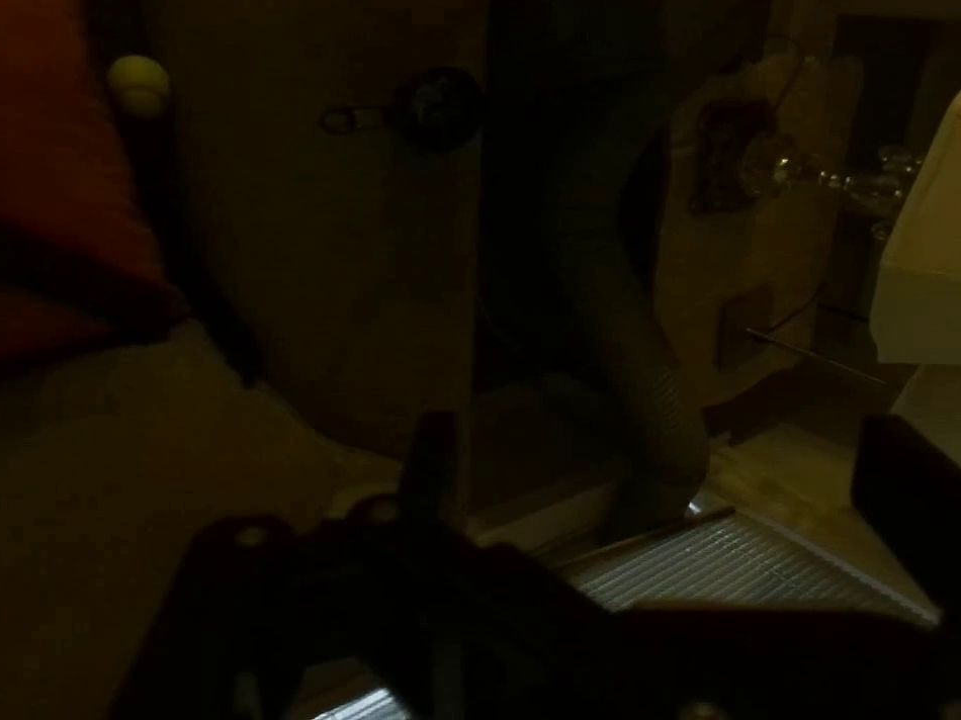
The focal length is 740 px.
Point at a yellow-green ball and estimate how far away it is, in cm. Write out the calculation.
Position in the image: (138, 79)
Opposite edges: (128, 114), (147, 58)
Apparent size = sqrt((147 - 128)**2 + (114 - 58)**2) = 59 px
Actual size ~ 6.2 cm
Depth = focal length * actual size / apparent size = 740 * 6.2 / 59 = 77.8 cm
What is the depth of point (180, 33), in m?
0.740
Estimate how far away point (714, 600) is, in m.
1.235
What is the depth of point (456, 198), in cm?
81.2
